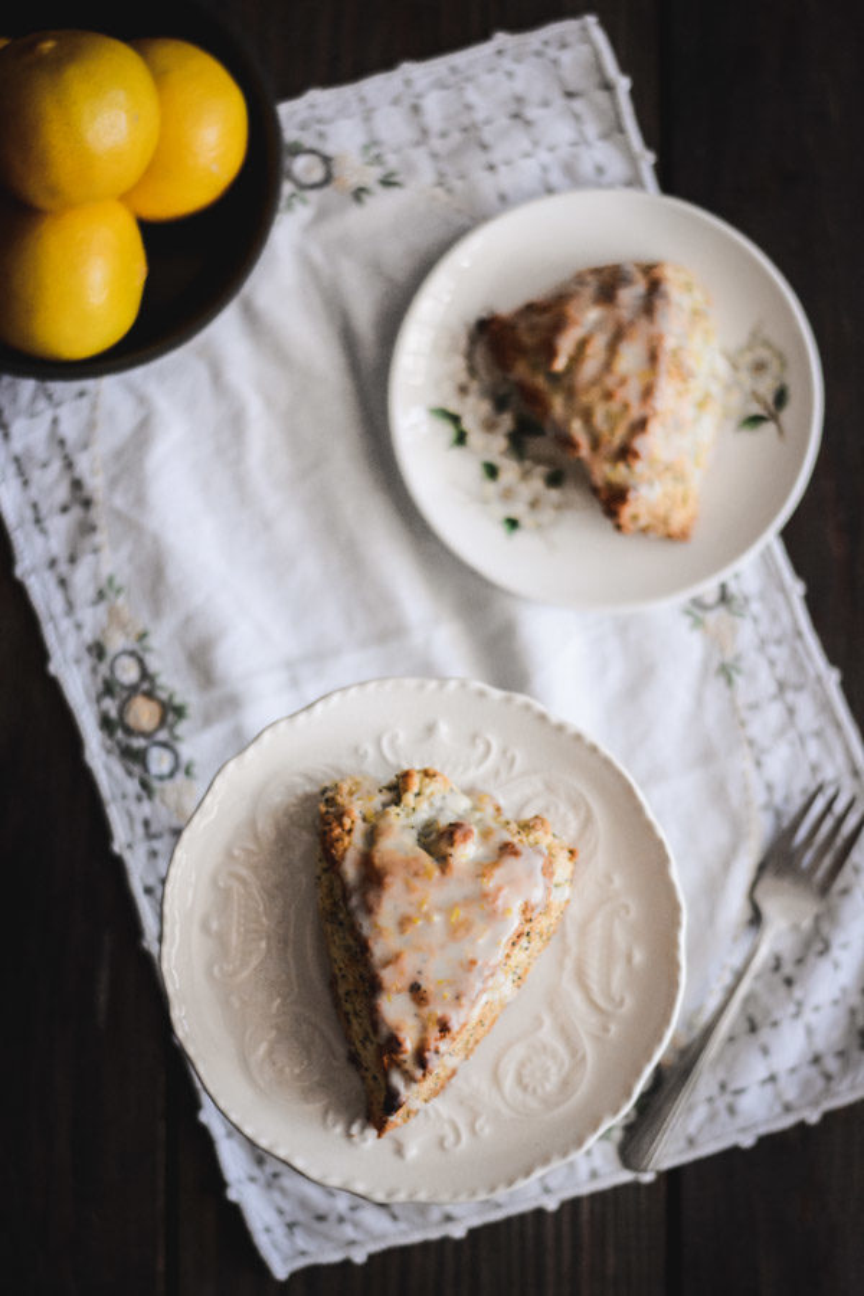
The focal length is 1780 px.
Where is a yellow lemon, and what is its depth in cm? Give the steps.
Location: (190, 131)
Opposite edges: (183, 215), (196, 46)
Span in the image = sqrt((196 - 183)**2 + (215 - 46)**2) = 169 px
Real span ~ 6.0 cm
Distance = focal length * real span / span in the image = 1780 * 6.0 / 169 = 63.2 cm
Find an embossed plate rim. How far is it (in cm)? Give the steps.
Location: (221, 1057)
Opposite edges: (385, 1200), (411, 677)
Span in the image = sqrt((411 - 385)**2 + (1200 - 677)**2) = 524 px
Real span ~ 18.6 cm
Distance = focal length * real span / span in the image = 1780 * 18.6 / 524 = 63.2 cm
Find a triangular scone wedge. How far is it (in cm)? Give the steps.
Location: (429, 925)
Opposite edges: (401, 1123), (447, 778)
Span in the image = sqrt((447 - 401)**2 + (1123 - 778)**2) = 348 px
Real span ~ 11.9 cm
Distance = focal length * real span / span in the image = 1780 * 11.9 / 348 = 60.9 cm
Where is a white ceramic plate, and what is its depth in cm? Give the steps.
Location: (287, 974)
Opposite edges: (166, 887), (676, 1004)
Span in the image = sqrt((676 - 166)**2 + (1004 - 887)**2) = 523 px
Real span ~ 18.7 cm
Distance = focal length * real span / span in the image = 1780 * 18.7 / 523 = 63.6 cm
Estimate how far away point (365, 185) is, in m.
0.73
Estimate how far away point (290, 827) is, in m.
0.64
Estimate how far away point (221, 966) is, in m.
0.63
